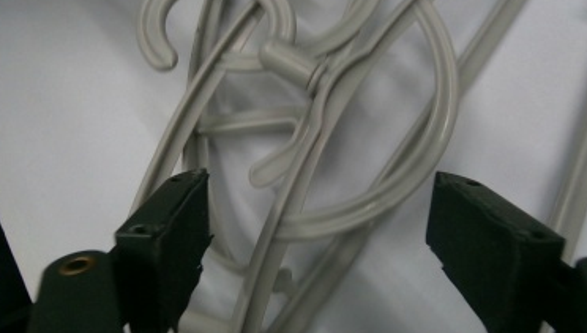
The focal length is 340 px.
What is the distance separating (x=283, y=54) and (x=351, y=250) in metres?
0.082

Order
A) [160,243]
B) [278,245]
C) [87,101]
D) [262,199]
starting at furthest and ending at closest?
[87,101]
[262,199]
[278,245]
[160,243]

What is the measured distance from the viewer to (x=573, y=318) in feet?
0.193

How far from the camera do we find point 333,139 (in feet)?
0.531

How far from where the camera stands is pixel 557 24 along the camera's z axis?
0.173 meters

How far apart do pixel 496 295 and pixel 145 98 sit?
0.592 ft

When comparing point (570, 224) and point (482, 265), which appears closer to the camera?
point (482, 265)

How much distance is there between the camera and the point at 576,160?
144 millimetres

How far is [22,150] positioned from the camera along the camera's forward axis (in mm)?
183

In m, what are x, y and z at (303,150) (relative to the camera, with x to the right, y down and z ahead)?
(0.004, -0.006, 0.136)

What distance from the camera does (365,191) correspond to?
0.489ft

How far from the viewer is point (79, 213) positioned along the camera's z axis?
162 mm

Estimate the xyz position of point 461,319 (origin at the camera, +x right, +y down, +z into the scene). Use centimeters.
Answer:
(6.0, 5.5, 12.4)

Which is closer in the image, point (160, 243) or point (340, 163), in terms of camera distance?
point (160, 243)

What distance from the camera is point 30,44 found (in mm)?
219

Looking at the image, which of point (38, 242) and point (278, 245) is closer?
point (278, 245)

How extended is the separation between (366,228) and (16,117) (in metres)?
0.205

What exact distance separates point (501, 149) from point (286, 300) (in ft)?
0.366

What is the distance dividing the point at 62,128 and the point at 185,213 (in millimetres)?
151

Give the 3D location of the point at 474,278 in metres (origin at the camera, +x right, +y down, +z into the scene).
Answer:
(0.040, 0.025, 0.076)

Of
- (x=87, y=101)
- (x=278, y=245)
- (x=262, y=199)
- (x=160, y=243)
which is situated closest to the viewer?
(x=160, y=243)

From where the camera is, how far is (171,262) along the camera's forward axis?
7.1 centimetres
